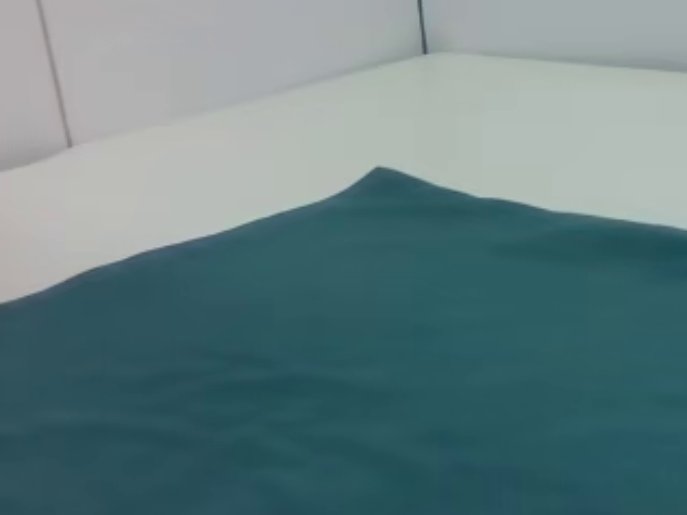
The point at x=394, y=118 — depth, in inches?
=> approximately 40.7 in
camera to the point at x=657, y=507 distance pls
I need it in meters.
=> approximately 0.423 m
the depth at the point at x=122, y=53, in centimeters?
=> approximately 107.1 cm
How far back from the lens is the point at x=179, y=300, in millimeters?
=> approximately 686 mm
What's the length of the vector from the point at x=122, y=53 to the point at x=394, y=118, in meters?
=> approximately 0.220 m
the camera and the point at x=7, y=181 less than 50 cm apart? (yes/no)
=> no
